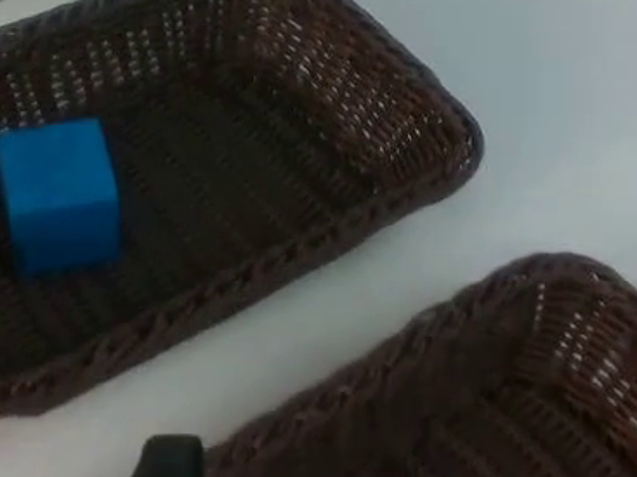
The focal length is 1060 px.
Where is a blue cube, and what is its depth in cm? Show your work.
Location: (56, 193)
Edges: (50, 124), (71, 270)
Span in the image = sqrt((71 - 50)^2 + (270 - 124)^2) = 148 px
Physical span: about 6.9 cm
Depth = focal length * physical span / span in the image = 1060 * 6.9 / 148 = 49.4 cm
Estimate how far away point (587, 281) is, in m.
0.469
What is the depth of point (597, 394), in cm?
47.9
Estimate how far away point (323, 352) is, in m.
0.512
